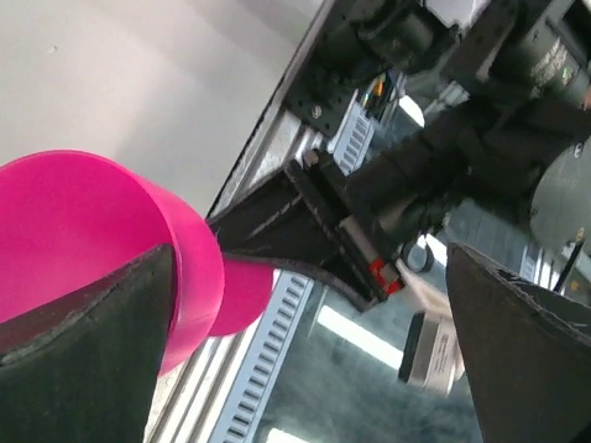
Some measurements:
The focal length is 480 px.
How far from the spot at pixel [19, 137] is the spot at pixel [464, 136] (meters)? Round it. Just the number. 0.32
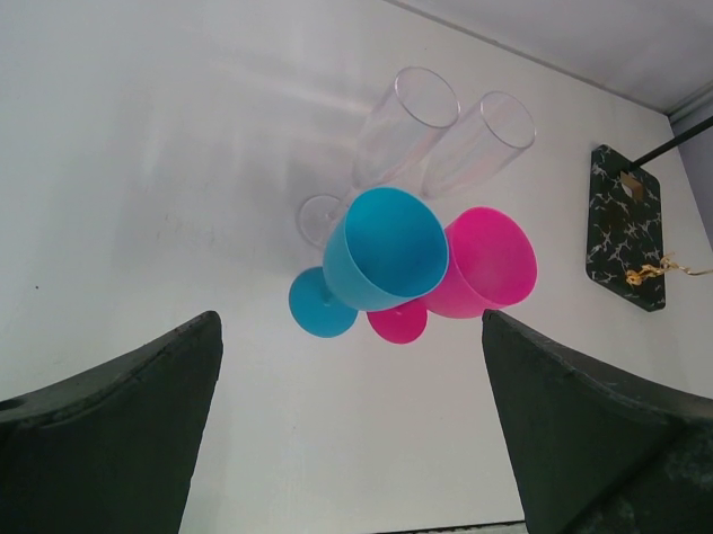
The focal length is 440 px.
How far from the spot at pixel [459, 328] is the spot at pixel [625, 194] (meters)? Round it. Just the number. 0.42
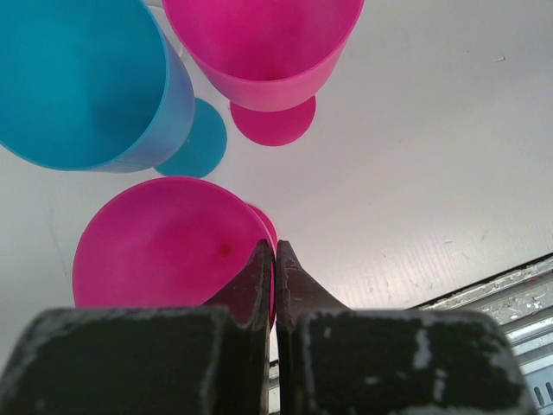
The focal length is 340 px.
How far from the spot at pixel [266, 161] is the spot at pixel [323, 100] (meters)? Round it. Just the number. 0.07
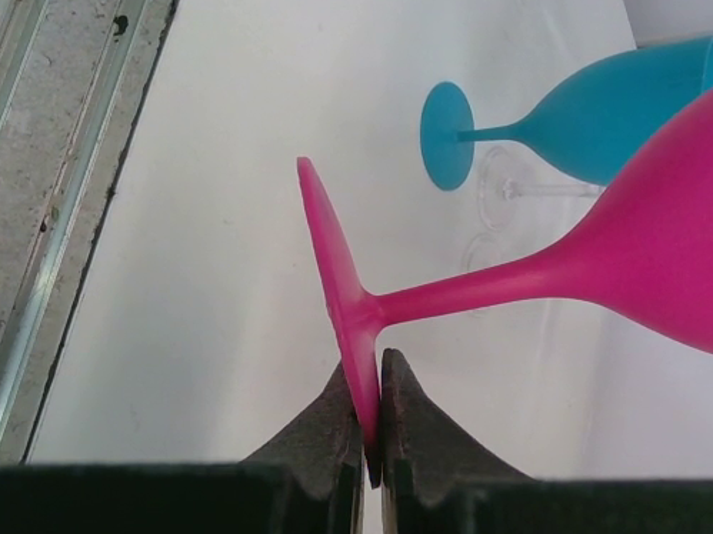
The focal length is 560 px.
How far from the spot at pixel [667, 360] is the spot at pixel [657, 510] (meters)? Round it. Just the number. 0.82
